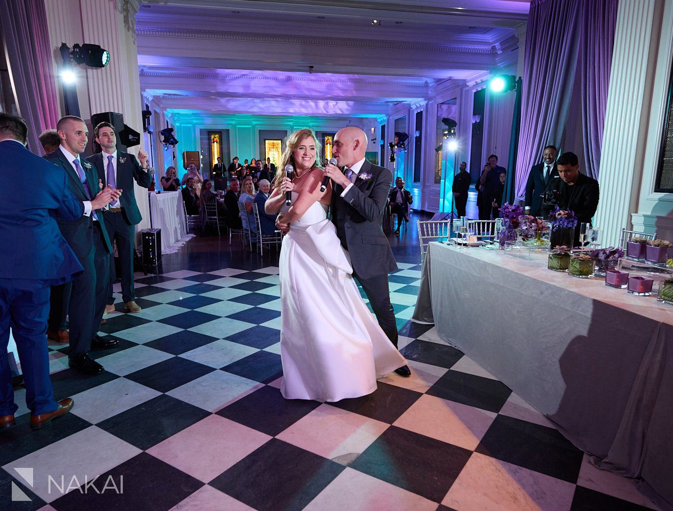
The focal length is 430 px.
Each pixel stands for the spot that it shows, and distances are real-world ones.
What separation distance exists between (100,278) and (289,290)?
173 centimetres

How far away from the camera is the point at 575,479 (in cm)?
193

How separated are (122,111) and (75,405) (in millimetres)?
4773

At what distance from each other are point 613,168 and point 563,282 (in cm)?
312

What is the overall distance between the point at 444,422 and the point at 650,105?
4.06 m

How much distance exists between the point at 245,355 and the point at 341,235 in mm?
1308

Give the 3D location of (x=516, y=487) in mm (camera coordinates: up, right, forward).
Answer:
(-1014, 784, 1888)

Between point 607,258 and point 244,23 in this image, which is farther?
point 244,23

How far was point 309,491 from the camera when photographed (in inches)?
73.3

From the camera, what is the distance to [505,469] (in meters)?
2.01

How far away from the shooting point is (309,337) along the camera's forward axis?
249 cm

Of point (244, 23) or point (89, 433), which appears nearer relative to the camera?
point (89, 433)

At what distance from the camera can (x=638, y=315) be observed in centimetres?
187

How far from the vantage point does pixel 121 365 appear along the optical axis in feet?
10.3

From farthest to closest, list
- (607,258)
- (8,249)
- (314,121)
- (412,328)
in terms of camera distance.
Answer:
(314,121) → (412,328) → (607,258) → (8,249)

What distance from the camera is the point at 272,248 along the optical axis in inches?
317

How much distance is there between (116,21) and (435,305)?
19.0ft

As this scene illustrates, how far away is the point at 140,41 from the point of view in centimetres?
902

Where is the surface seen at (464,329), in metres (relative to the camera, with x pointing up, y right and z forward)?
(-0.56, 0.97, 3.30)

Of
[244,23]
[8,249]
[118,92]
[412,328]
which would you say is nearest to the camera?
[8,249]

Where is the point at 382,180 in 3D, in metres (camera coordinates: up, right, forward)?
(0.46, 0.28, 2.66)

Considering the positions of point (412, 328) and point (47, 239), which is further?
point (412, 328)

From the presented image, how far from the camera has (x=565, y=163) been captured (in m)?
3.79
